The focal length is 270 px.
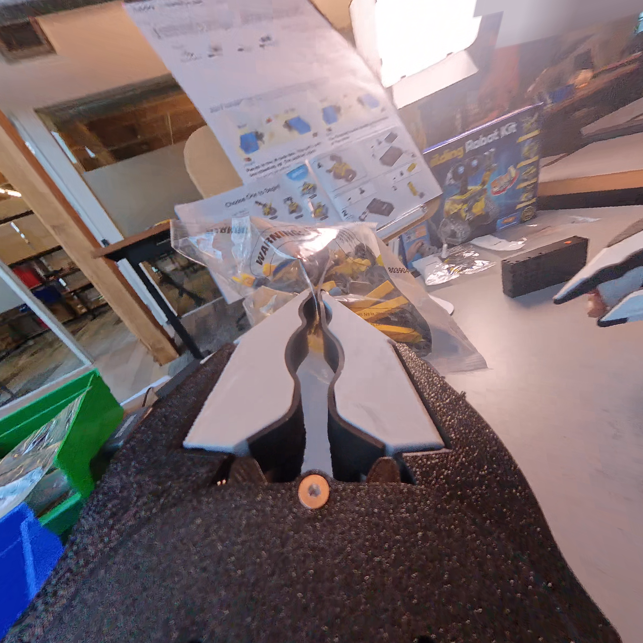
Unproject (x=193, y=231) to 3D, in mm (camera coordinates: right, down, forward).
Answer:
(-79, -56, 167)

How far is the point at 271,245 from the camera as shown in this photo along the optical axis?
0.504ft

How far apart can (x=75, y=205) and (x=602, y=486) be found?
4148mm

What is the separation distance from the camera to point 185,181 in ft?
10.876

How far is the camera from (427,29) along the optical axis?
54.4cm

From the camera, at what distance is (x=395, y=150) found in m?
0.411

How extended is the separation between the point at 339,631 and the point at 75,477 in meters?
0.421

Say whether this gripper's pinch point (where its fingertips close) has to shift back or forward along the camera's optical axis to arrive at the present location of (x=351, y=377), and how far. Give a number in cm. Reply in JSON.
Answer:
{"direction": "back", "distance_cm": 7.0}

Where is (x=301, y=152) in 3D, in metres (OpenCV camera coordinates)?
(-0.027, -0.231, 0.369)

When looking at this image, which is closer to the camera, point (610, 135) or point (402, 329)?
point (402, 329)

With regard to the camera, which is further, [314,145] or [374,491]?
[314,145]

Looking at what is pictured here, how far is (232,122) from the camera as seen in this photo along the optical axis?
0.347m

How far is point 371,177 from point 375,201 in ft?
0.117

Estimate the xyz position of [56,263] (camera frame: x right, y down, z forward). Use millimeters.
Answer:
(-4688, -1020, 4765)

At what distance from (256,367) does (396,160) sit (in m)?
0.433

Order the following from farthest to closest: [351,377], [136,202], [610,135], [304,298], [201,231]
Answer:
[136,202], [610,135], [201,231], [304,298], [351,377]

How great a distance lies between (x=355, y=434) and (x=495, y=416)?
0.270 m

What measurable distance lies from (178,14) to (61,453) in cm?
58.6

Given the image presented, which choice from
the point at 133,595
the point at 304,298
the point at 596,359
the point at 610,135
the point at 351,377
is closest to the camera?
the point at 133,595

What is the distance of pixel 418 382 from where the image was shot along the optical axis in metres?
0.082

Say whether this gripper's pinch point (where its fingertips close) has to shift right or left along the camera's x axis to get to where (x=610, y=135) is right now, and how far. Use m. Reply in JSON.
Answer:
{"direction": "right", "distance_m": 0.790}

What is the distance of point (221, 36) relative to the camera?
0.380 m

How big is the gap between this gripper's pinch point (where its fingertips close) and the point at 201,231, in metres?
0.085

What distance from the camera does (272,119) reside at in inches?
14.31

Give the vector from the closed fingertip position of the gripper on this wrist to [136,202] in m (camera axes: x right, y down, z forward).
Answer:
(-2.172, -1.390, 3.020)

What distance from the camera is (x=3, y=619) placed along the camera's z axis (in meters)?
0.240
